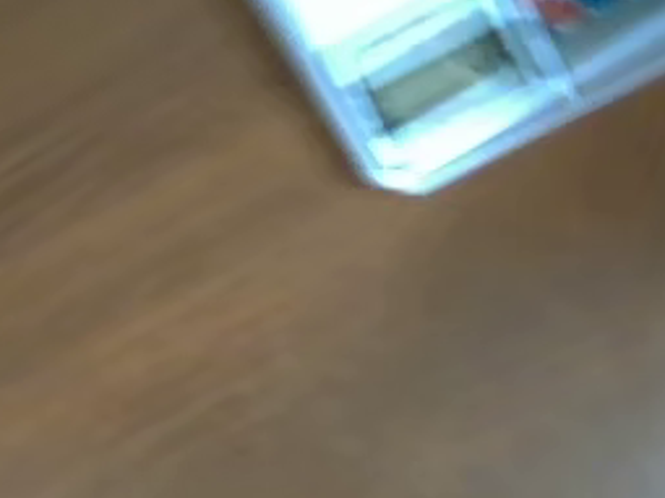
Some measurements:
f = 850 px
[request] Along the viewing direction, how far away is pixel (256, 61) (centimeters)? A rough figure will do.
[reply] 36
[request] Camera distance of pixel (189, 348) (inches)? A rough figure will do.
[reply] 13
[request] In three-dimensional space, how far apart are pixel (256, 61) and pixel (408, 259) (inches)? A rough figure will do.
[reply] 4
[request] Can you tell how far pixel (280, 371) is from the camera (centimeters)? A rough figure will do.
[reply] 35
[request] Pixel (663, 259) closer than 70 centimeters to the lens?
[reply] Yes
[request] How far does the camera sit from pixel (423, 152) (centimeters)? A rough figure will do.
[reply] 35
